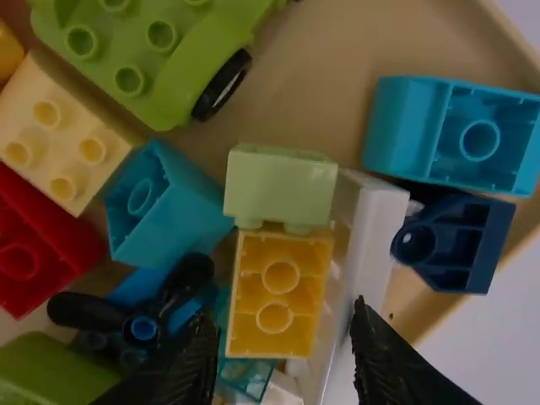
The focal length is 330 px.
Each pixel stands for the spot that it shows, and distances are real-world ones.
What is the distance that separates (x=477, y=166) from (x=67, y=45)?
0.449ft

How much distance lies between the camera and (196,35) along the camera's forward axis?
9.0 cm

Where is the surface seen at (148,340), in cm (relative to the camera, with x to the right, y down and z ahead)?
(-4.7, 4.9, 12.0)

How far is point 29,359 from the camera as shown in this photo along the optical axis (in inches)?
4.44

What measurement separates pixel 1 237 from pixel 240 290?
3.28 inches

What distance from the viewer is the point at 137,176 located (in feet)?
0.373

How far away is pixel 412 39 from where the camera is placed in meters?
0.120

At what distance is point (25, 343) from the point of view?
119 millimetres

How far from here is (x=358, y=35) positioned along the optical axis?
11.9 centimetres

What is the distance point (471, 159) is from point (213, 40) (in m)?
0.091

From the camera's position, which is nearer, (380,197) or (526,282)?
(380,197)

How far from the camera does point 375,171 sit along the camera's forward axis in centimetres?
12.9

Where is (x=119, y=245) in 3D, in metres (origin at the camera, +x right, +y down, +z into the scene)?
(-0.051, 0.013, 0.106)

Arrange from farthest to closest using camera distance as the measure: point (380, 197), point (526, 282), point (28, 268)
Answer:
point (526, 282) > point (28, 268) > point (380, 197)

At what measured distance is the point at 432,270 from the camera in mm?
108

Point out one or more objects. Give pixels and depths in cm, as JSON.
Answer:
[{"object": "white brick", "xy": [380, 245], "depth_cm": 9.5}, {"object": "teal brick", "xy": [455, 134], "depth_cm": 11.1}, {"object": "red brick", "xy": [34, 245], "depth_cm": 11.2}, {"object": "pale green brick", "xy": [281, 188], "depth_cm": 9.4}, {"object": "yellow-orange brick", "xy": [276, 316], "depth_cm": 10.8}]

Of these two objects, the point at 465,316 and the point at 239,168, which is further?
the point at 465,316

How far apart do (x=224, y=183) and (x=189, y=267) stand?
36mm
